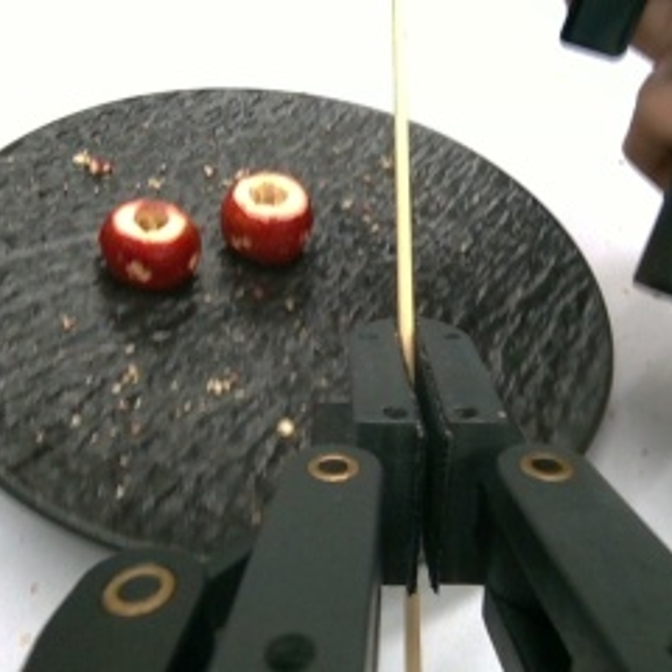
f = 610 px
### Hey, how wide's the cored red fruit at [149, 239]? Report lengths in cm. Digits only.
2.8

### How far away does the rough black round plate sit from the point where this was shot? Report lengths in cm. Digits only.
15.8

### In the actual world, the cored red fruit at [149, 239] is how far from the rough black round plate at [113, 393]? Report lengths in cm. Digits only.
4.8

